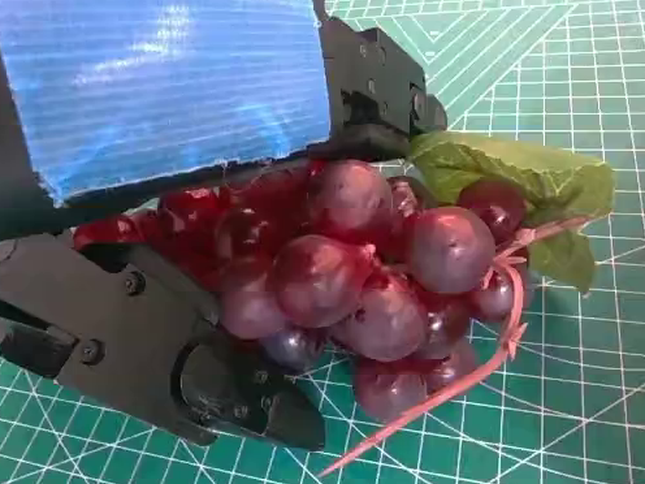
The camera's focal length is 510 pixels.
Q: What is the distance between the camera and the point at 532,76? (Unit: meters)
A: Roughly 0.206 meters from the viewpoint.
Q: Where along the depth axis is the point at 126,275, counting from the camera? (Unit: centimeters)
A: That's 8.1 centimeters.
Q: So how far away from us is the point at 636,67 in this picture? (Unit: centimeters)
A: About 19.6 centimeters.
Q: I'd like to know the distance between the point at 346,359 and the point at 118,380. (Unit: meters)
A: 0.078 meters or so.
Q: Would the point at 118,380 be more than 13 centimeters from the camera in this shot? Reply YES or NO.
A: NO
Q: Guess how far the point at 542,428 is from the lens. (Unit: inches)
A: 4.8 inches from the camera.
